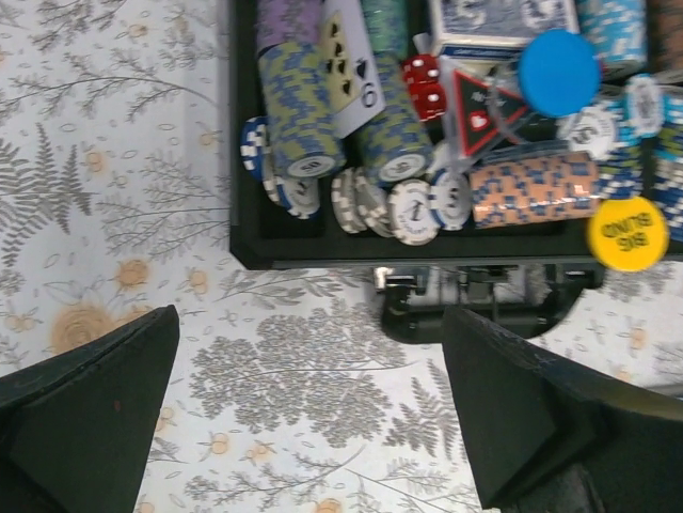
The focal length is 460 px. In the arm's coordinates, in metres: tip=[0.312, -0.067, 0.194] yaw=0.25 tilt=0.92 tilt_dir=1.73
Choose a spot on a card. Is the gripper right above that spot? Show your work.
Card: at (352, 79)
Where the gripper would land: (287, 297)
Gap right in the image ~ 0.032 m
Gap up in the image ~ 0.125 m
Image right, in the arm's axes = (cos(yaw), sin(yaw)) = (cos(0.25), sin(0.25)) = (0.969, 0.247)
Image up, in the arm's axes = (-sin(yaw), cos(yaw)) = (-0.247, 0.969)
Move = gap right * image right + gap up * image up = 0.032 * (0.969, 0.247) + 0.125 * (-0.247, 0.969) = (0.000, 0.129) m
Goal = tip + move = (0.312, -0.067) + (0.000, 0.129) = (0.312, 0.062) m
Length of the move = sqrt(0.000**2 + 0.129**2) = 0.129 m
Lined up (within 0.02 m)? 0.129 >= 0.02, so no
